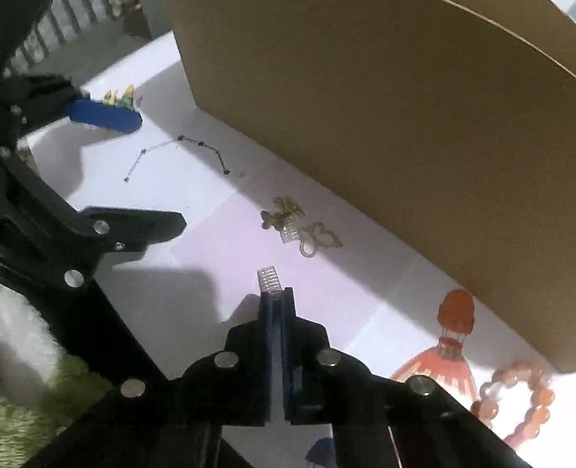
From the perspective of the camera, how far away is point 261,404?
0.214 ft

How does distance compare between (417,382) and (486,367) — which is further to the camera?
(486,367)

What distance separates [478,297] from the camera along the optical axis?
0.407ft

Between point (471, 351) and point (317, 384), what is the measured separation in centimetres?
9.1

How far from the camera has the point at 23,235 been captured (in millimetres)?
73

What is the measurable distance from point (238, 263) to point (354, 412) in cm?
9.5

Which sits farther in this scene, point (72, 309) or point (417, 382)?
point (72, 309)

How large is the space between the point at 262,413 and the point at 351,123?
0.100 m

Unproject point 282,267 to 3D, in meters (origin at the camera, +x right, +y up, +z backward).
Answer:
(-0.003, -0.016, -0.140)

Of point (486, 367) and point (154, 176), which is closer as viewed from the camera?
point (486, 367)

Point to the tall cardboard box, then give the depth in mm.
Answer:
[424,138], 86 mm

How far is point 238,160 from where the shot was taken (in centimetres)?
17.1

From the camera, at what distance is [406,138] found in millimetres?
92

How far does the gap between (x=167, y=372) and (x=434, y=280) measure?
0.433ft

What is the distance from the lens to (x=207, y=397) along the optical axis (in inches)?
2.54

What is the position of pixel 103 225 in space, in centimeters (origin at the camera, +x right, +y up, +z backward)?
(-7.2, 0.3, -10.2)

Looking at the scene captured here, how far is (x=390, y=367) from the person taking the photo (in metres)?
0.116

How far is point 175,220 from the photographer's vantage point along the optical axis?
0.138 metres
